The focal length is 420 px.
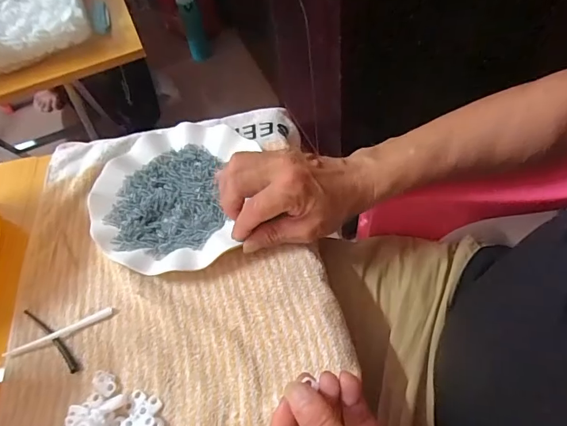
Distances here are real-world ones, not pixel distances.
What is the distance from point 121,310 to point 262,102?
4.449ft

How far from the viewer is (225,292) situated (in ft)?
1.248

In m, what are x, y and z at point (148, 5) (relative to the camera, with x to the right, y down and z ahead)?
(-0.527, -0.807, 1.634)

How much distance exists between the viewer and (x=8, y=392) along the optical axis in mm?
353

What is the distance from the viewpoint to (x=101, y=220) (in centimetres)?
42.1

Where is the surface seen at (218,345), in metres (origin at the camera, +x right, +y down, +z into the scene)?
(-0.055, 0.112, 0.354)

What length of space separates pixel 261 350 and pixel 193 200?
0.553ft

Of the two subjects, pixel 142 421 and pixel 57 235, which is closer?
pixel 142 421

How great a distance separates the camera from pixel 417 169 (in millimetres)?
392

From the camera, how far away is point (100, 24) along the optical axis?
0.673 m

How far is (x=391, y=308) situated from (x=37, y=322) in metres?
0.332

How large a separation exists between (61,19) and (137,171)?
0.316m

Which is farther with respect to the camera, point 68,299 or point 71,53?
point 71,53

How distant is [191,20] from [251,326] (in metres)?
1.362

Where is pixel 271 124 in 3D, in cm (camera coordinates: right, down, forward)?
(-1.4, -10.5, 49.7)

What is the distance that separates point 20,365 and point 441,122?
44.0 centimetres

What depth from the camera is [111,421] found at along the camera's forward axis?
320 millimetres

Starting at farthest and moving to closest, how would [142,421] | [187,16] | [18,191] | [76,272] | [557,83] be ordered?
[187,16]
[18,191]
[76,272]
[557,83]
[142,421]

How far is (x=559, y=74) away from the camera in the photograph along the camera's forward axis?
0.379m

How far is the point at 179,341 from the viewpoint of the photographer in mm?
359

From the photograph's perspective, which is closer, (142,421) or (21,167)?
(142,421)

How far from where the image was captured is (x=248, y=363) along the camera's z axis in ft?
1.124

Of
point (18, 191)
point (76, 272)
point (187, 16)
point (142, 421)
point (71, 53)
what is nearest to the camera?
point (142, 421)
